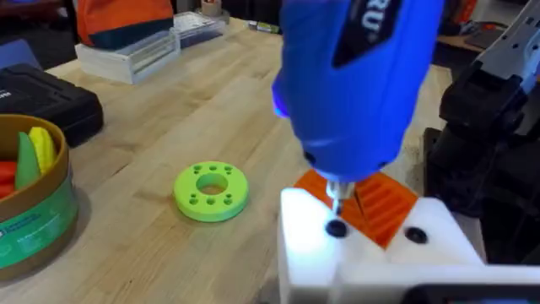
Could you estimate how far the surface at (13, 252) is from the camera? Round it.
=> 25 centimeters.
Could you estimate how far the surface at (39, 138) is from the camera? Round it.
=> 29 centimeters.
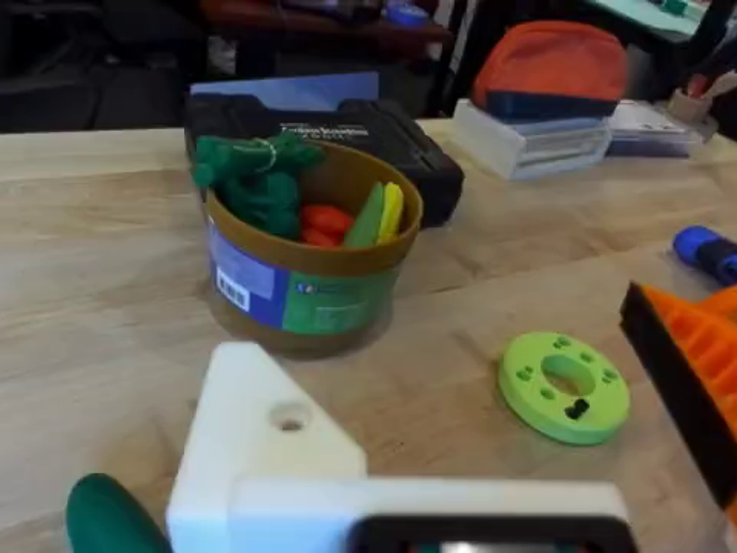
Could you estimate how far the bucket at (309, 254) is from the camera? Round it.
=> 31 centimeters.
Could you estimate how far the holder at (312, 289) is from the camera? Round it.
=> 33 centimeters.
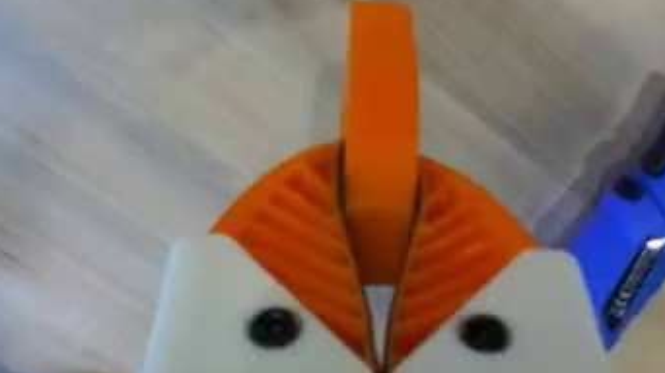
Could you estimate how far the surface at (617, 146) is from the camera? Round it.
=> 34 centimeters.
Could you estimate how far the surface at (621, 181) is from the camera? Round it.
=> 32 centimeters.
